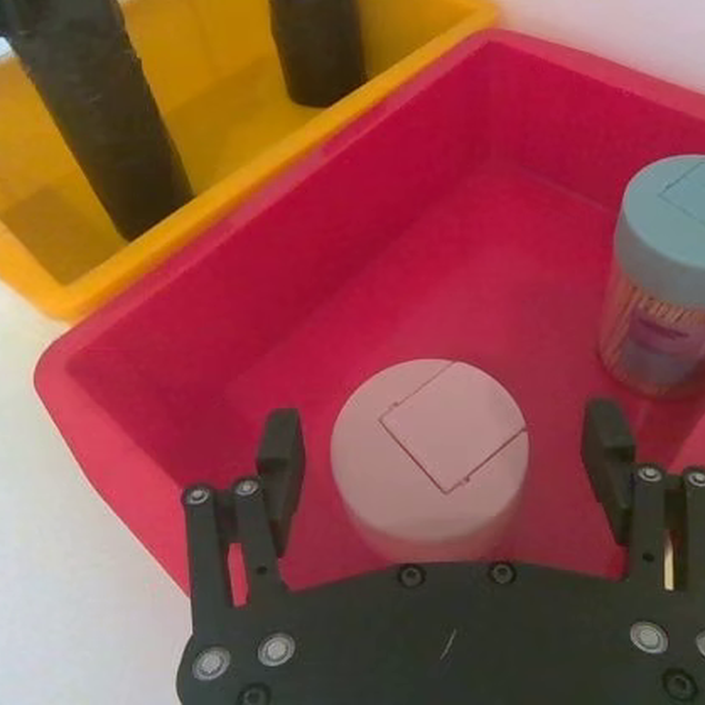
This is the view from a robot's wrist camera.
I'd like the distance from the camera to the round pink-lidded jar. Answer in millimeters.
~158 mm.
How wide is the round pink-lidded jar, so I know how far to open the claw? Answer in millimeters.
~49 mm.
